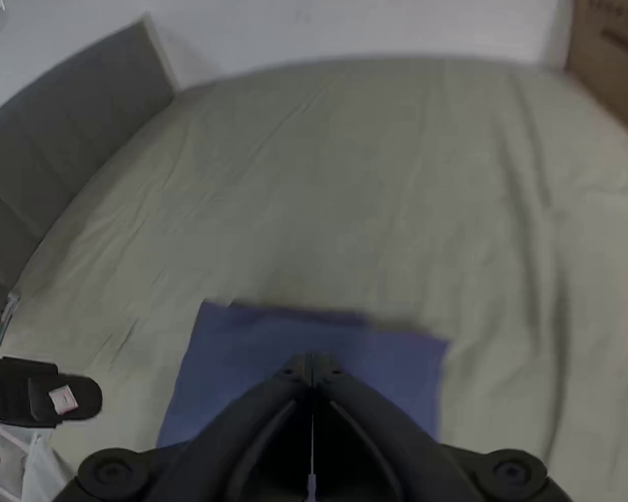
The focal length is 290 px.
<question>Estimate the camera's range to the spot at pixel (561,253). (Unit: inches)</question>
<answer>Maybe 10.1 inches.</answer>
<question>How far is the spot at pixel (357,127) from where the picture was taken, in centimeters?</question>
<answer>Depth: 48.7 centimeters.</answer>
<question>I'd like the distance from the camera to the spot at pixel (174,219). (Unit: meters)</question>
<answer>Approximately 0.425 meters.</answer>
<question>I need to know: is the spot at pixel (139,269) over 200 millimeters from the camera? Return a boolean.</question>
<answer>True</answer>
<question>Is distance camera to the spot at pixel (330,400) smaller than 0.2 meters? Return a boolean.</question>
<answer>True</answer>
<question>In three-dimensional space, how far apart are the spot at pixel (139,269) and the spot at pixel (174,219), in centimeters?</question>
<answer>The distance is about 9.9 centimeters.</answer>
